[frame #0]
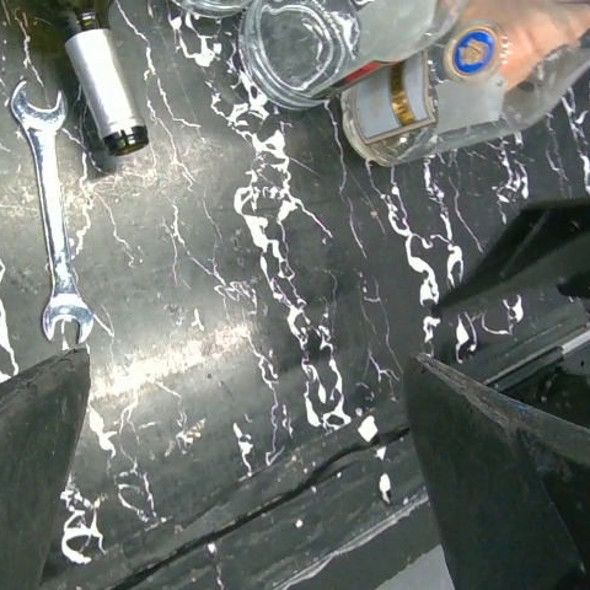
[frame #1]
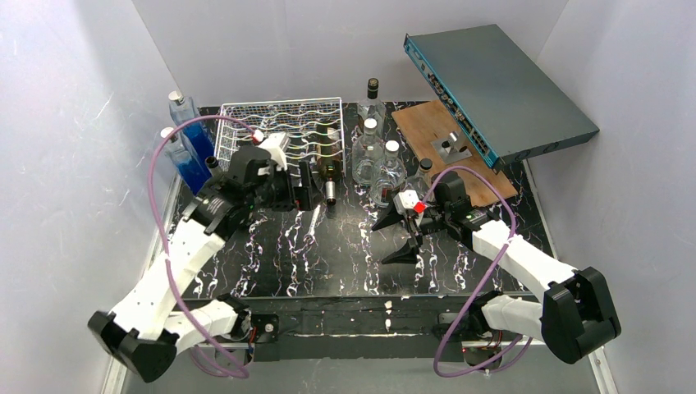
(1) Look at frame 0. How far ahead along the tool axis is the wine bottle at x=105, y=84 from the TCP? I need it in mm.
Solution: 212
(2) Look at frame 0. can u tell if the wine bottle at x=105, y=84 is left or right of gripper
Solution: left
